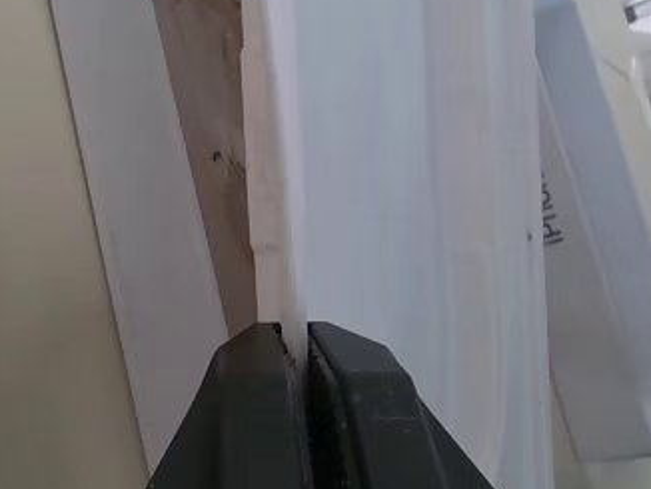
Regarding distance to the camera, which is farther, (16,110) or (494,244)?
(494,244)

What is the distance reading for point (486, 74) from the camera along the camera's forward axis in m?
0.193

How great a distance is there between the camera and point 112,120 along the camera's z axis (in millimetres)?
143

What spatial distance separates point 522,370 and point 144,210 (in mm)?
104

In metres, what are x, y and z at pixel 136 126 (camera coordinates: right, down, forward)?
(-0.034, -0.021, 0.140)

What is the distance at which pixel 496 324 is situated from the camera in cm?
19.2

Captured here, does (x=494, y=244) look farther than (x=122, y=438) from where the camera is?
Yes

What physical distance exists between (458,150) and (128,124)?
8.1cm

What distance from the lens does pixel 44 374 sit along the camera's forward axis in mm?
129

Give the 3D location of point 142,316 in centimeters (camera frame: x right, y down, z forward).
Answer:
(-3.4, 1.3, 14.3)

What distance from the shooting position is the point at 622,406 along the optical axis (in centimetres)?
33.4

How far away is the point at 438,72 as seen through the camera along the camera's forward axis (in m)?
0.183

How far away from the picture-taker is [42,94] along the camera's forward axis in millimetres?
149

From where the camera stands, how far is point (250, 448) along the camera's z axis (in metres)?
0.067

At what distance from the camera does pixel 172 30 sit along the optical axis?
184mm

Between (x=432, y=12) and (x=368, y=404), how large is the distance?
0.413 ft

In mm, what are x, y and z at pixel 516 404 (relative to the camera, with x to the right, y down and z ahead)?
(44, 38, 190)

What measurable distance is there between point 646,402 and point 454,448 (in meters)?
0.291

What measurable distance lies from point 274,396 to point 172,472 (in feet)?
0.039
